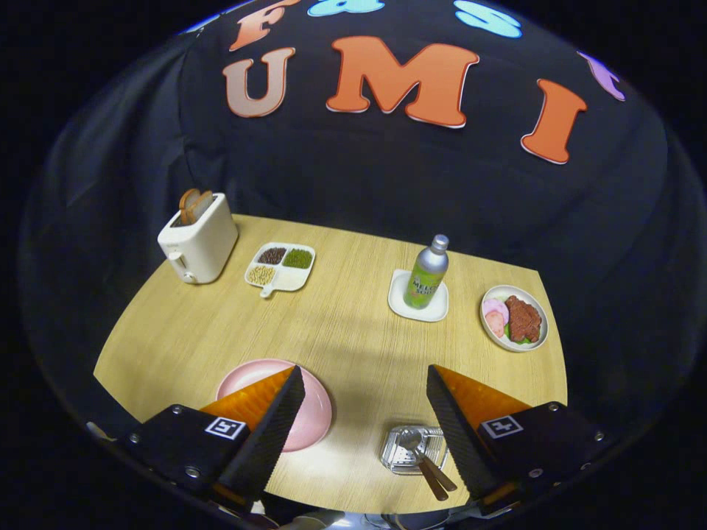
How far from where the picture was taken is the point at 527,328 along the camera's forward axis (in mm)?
406

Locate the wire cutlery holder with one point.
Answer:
(406, 447)

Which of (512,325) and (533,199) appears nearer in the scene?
(512,325)

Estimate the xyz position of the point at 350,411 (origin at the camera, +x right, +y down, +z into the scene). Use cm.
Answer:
(-0.9, 27.3, 32.7)

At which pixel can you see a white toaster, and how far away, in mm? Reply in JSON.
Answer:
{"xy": [197, 239], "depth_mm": 428}

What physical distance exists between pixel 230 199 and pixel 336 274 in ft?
2.081

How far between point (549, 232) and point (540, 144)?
0.331 metres

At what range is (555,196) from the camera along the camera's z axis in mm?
485

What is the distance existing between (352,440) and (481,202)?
707mm

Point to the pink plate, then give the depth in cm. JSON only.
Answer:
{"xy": [313, 416], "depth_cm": 30.8}

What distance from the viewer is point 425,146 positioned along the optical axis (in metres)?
0.525

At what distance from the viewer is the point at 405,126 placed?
1.631ft

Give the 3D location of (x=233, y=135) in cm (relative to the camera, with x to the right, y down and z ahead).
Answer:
(-41.2, -50.4, 62.9)

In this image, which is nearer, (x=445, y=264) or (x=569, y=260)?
(x=445, y=264)

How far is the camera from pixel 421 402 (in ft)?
1.111

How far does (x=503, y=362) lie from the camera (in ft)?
1.268

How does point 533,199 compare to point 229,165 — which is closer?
point 533,199

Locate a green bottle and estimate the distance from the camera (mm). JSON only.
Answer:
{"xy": [428, 274], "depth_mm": 406}

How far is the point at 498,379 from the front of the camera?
358 millimetres

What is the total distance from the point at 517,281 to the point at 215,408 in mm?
710

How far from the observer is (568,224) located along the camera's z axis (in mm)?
524
